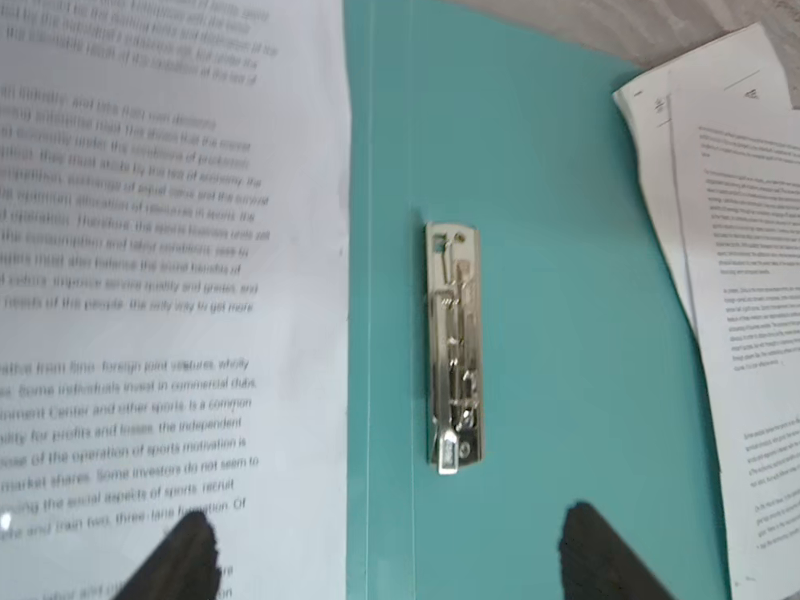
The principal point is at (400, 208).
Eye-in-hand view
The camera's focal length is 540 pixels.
Prompt: Determine where the metal clip lies with respect to the gripper's fingertips, reporting x, y, z in centimetres with camera axes x right, y down, z forward.
Response: (3.0, -2.5, 14.8)

